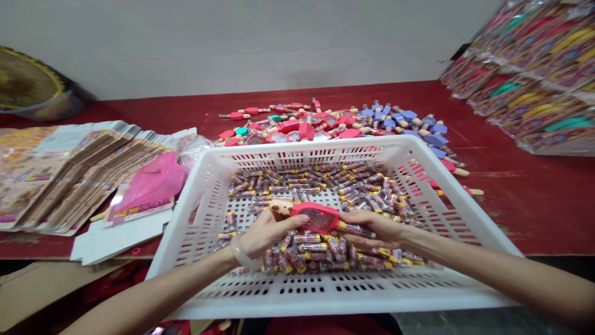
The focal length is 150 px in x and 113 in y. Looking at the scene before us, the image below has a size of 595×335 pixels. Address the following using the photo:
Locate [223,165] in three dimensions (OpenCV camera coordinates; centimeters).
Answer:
(-21.4, -1.2, 45.1)

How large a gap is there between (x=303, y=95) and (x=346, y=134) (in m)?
0.603

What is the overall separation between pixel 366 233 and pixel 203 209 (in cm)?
37.2

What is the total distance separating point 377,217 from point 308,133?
1.113ft

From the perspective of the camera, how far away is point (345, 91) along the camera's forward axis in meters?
0.901

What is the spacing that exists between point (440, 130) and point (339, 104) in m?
0.496

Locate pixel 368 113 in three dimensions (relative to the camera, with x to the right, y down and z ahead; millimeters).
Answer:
(380, -364, 737)

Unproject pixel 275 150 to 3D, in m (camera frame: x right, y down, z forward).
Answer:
(-0.051, -0.068, 0.425)

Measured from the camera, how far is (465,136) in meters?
0.632

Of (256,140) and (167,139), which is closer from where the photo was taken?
(256,140)

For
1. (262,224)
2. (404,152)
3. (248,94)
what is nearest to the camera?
(262,224)

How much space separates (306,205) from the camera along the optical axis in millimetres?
254

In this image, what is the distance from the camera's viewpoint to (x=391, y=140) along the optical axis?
1.349 feet

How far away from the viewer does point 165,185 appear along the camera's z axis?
0.519 m

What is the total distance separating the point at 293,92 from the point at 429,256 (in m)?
1.111

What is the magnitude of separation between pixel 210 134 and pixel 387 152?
78.4 centimetres

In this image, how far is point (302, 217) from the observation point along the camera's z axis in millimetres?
227

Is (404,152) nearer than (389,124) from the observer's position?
Yes

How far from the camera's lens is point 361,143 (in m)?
0.412

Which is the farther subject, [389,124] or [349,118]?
[389,124]

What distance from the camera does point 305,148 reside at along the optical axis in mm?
421

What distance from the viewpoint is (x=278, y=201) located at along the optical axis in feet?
0.799

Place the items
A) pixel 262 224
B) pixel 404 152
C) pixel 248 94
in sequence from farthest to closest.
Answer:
1. pixel 248 94
2. pixel 404 152
3. pixel 262 224
